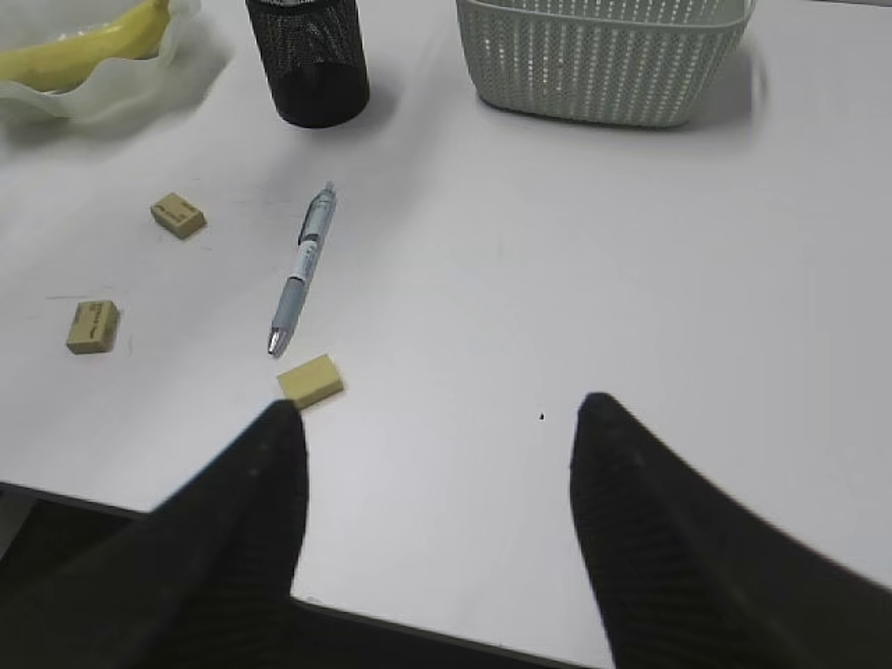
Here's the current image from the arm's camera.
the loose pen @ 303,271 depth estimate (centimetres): 41.8
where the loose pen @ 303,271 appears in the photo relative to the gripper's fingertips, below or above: above
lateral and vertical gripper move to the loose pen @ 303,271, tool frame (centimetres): 8.0 left / 7.8 down
